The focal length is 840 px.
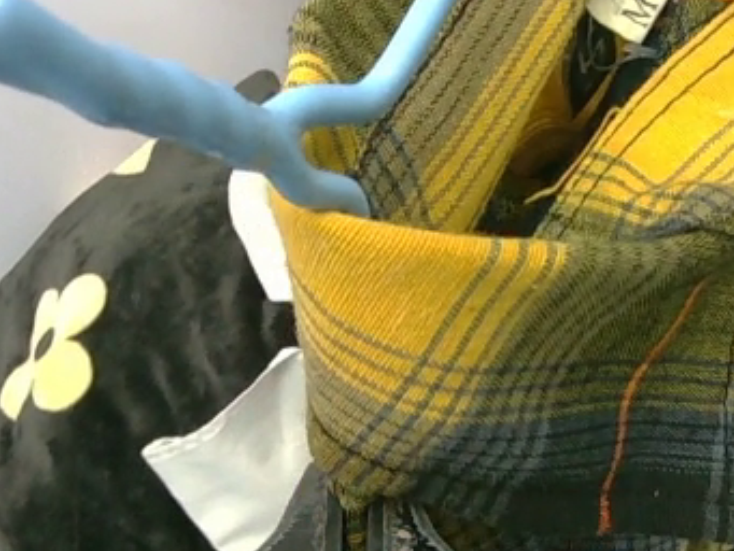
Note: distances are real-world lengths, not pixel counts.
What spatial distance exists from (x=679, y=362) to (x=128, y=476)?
1.402ft

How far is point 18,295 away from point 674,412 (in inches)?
22.35

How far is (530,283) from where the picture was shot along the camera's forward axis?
102mm

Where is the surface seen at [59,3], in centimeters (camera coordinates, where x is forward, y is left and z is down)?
(64.8, 22.9, -20.2)

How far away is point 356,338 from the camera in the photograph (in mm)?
108

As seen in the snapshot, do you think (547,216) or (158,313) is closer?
(547,216)

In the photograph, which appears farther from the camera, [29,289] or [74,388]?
[29,289]

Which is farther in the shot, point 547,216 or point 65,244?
point 65,244

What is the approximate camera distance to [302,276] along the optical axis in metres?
0.109

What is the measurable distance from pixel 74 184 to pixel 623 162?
2.095 feet

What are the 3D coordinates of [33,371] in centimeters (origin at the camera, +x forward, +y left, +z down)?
(52.8, 21.1, 6.1)

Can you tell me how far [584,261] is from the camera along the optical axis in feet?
0.340

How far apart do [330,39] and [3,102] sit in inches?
23.83

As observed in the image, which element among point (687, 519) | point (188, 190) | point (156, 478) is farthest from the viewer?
point (188, 190)

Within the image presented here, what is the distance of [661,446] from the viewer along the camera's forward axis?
4.92 inches

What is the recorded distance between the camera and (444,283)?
0.102m

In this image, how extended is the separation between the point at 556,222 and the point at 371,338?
0.037 m

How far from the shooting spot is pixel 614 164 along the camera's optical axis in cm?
12.6

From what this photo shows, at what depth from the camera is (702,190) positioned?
12.0 cm

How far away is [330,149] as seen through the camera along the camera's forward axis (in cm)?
11.2

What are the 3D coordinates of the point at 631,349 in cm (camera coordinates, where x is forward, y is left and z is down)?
(11.8, -3.8, 1.1)

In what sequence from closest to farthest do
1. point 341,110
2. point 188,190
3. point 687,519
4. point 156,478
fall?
point 341,110 → point 687,519 → point 156,478 → point 188,190

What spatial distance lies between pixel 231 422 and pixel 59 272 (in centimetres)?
21.6
